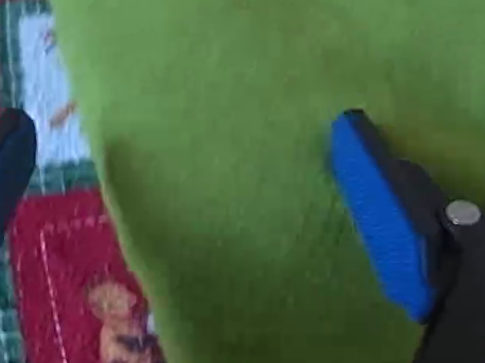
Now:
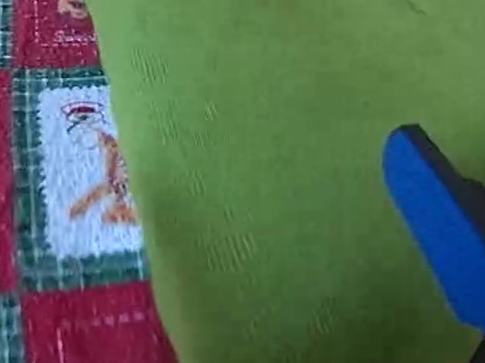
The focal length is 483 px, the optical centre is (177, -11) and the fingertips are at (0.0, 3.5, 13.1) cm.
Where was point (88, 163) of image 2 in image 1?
[66, 79]
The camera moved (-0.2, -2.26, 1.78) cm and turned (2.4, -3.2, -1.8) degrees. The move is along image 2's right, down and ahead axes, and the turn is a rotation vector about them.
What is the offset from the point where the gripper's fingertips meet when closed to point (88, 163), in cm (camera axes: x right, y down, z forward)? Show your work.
Same point in image 1: (66, 79)
Lens distortion: too large to triangulate
Estimated depth ~ 16.9 cm
Right of the camera ~ -3.3 cm
Down from the camera ~ 6.5 cm
Offset = (right, down, depth) - fingertips = (-3.3, 6.5, 16.9) - (0.0, 3.5, 13.1) = (-3.3, 3.0, 3.8) cm
Between the fingers? no
